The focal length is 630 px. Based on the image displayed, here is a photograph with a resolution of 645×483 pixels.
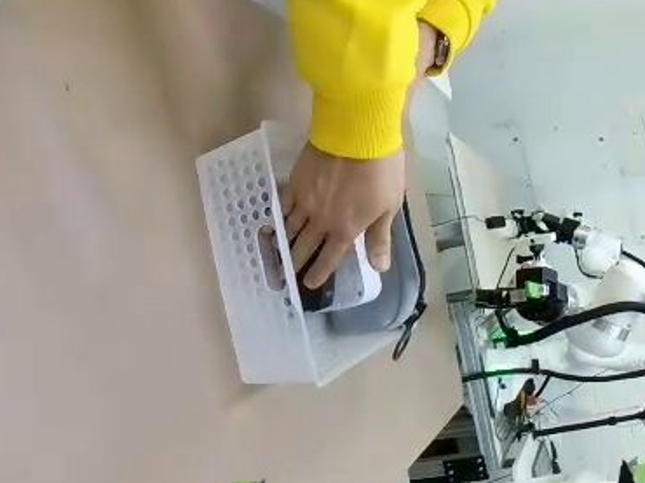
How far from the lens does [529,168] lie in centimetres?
319.0

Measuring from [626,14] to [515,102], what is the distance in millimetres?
784

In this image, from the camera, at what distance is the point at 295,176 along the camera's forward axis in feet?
1.61

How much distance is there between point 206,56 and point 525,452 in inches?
79.32

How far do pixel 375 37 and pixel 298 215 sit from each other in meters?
0.15

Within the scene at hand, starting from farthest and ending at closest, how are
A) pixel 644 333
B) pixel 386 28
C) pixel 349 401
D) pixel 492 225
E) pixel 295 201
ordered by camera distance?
pixel 492 225 → pixel 644 333 → pixel 349 401 → pixel 295 201 → pixel 386 28

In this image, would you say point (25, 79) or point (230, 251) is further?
point (230, 251)

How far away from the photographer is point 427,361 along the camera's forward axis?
986 millimetres

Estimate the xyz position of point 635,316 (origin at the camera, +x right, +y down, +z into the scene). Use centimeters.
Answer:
(52.2, 12.0, 96.3)

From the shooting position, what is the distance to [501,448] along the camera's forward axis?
196.0 cm

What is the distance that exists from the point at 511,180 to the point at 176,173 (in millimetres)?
2971

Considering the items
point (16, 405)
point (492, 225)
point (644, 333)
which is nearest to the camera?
point (16, 405)

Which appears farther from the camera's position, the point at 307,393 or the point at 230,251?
the point at 307,393

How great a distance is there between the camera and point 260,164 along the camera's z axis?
1.616 ft

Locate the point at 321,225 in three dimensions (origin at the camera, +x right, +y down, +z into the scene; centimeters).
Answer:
(-0.1, -1.2, 48.3)

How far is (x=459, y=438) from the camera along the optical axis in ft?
6.55

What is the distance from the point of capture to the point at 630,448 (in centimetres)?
293.8

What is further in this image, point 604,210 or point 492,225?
point 604,210

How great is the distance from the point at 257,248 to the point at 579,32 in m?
3.10

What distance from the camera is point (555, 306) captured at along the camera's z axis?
3.074ft

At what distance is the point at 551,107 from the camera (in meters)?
3.12

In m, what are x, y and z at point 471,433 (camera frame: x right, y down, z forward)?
(0.489, 0.635, 1.986)

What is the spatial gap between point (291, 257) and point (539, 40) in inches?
121.14
